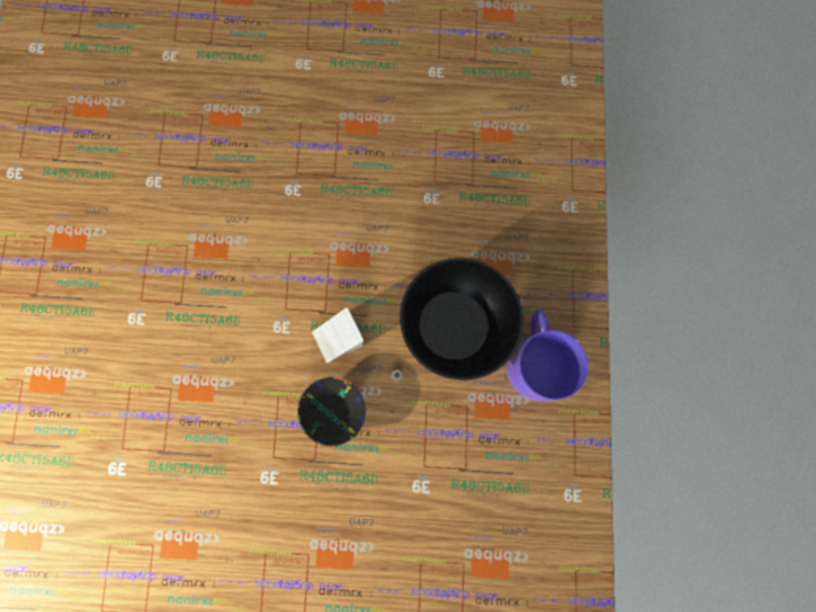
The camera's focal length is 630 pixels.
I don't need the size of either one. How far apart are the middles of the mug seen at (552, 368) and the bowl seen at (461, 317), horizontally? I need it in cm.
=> 12.8 cm
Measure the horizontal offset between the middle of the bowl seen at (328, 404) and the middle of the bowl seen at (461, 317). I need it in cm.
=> 20.3 cm
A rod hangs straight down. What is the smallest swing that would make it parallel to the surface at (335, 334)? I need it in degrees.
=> 42°
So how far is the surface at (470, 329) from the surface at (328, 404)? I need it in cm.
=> 22.0 cm
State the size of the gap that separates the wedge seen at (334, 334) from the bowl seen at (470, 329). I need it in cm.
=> 5.0 cm
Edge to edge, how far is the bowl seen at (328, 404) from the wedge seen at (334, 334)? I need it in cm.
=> 3.5 cm
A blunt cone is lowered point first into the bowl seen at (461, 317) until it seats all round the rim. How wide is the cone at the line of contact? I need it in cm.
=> 15.2 cm
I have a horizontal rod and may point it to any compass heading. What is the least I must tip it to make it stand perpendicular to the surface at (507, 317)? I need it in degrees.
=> 26°
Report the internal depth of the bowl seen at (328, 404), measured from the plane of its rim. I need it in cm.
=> 3.3 cm
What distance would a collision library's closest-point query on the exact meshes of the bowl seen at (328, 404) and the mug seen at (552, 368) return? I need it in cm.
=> 19.8 cm
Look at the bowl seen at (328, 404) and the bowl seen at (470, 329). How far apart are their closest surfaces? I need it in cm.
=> 8.3 cm
